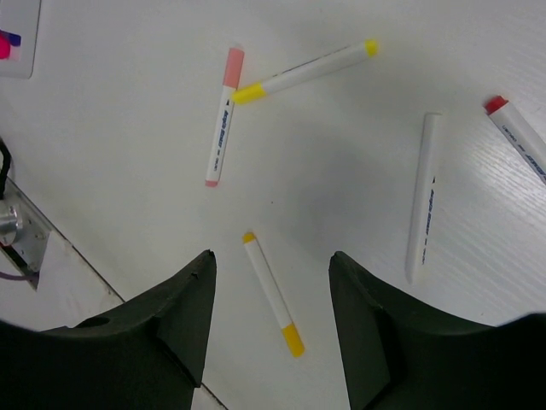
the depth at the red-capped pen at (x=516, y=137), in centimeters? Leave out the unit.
20.7
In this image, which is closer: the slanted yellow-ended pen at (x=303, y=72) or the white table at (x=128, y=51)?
slanted yellow-ended pen
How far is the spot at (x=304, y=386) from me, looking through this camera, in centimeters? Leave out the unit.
32.1
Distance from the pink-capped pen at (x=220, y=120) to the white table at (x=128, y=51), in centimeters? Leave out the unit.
13.6
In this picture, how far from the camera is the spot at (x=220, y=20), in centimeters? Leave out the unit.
28.6
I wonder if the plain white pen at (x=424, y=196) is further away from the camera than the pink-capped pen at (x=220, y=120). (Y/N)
N.
